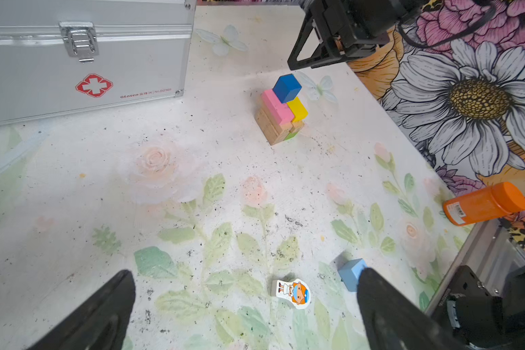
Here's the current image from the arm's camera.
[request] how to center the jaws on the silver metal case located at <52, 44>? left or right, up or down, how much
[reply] Left by 19.7 centimetres and up by 7.4 centimetres.
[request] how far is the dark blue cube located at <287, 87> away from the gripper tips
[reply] 31.6 centimetres.
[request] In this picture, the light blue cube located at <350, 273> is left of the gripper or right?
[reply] Right.
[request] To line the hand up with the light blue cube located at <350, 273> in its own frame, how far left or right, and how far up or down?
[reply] Right by 14.8 centimetres and down by 20.1 centimetres.
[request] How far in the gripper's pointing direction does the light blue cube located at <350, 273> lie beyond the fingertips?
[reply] 15.6 centimetres.
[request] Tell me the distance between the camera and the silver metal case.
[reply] 23.6 centimetres.
